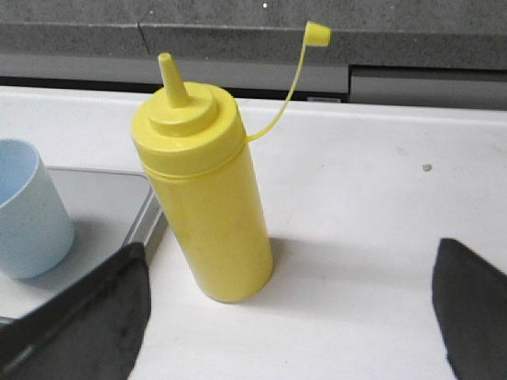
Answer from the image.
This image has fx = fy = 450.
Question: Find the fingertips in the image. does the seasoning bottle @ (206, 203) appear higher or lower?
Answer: The seasoning bottle @ (206, 203) is higher in the image.

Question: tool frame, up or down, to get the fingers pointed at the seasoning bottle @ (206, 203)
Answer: Go down.

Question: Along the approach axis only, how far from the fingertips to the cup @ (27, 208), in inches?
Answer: 6.2 in forward.

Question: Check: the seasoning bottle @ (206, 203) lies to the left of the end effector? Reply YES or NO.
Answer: YES

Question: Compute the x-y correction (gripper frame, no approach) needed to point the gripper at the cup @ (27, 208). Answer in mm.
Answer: Move 170 mm to the left and 64 mm down.

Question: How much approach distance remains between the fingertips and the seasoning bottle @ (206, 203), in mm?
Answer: Around 130 mm forward.

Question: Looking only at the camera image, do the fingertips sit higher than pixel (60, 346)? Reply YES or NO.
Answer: YES.

